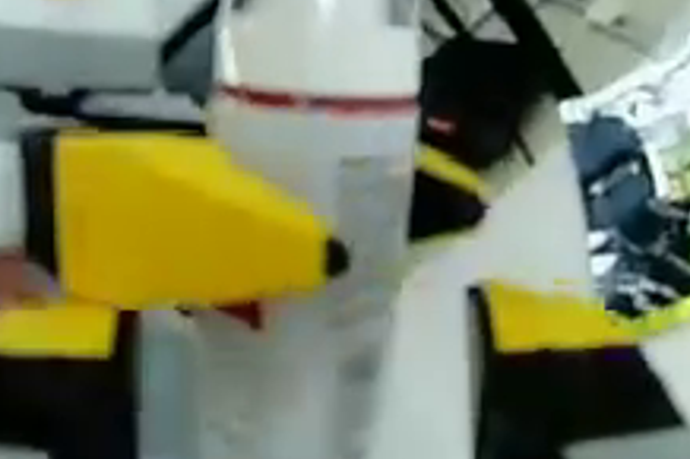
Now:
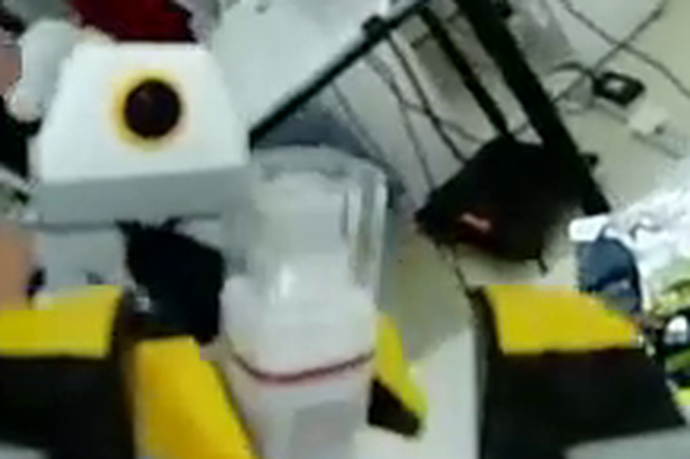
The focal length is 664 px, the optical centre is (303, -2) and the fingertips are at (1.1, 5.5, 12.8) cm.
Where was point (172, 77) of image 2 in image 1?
out of view
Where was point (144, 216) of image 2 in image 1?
[45, 83]
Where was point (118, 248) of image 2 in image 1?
[13, 120]
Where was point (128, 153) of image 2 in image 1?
out of view
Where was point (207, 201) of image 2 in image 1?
[121, 73]
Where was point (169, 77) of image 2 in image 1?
out of view
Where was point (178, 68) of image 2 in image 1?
out of view
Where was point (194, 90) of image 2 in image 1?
out of view
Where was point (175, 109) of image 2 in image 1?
out of view
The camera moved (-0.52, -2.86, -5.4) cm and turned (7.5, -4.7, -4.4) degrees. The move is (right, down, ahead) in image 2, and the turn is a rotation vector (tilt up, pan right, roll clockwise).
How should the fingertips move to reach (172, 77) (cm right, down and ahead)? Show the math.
In image 1: out of view, so can't triangulate
Depth ≈ 20.6 cm
Right of the camera = (x − centre x) × depth / focal length = (172 − 303) × 20.6 / 664 = -4.1 cm
Down from the camera = (y − centre y) × depth / focal length = (77 − (-2)) × 20.6 / 664 = 2.5 cm
Offset = (right, down, depth) − fingertips = (-4.1, 2.5, 20.6) − (1.1, 5.5, 12.8) = (-5.2, -3.0, 7.8) cm
Between the fingers? no
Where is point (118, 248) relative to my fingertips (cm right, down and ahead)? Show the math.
In image 1: (13, 120)
Lens distortion: too large to triangulate
Depth ≈ 19.1 cm
Right of the camera ≈ -5.8 cm
Down from the camera ≈ 7.8 cm
Offset = (right, down, depth) − fingertips = (-5.8, 7.8, 19.1) − (1.1, 5.5, 12.8) = (-6.9, 2.3, 6.3) cm
Between the fingers? no
